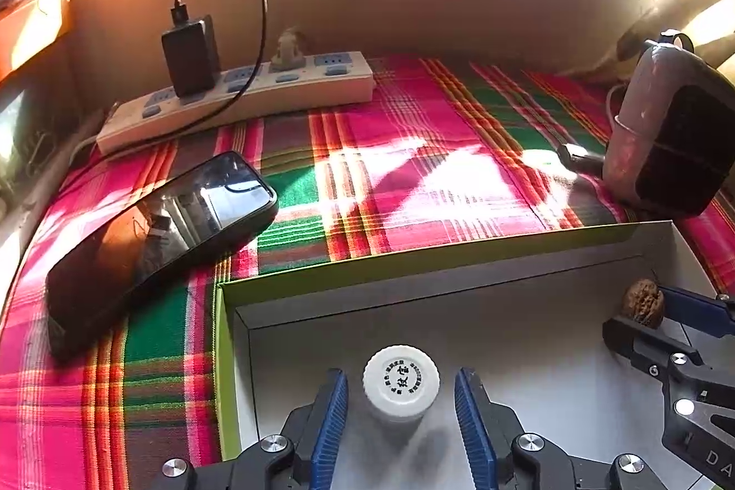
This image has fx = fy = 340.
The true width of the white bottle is 26 mm.
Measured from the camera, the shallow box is 100 mm away.
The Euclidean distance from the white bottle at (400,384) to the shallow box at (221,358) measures 61 mm.
